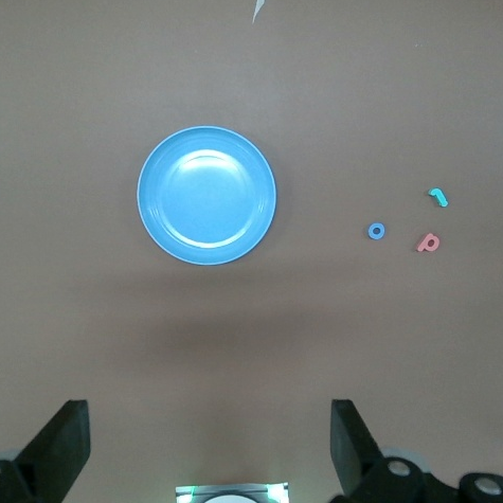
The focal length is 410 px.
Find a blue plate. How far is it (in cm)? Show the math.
Position in the image: (207, 190)
Edge pixels: (207, 126), (207, 264)
Size in the image = 264 - 126 = 138 px
Actual size: about 19.7 cm
Distance from the camera = focal length * actual size / size in the image = 410 * 19.7 / 138 = 58.5 cm
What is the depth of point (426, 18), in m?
0.567
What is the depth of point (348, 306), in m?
0.645
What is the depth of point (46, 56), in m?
0.569
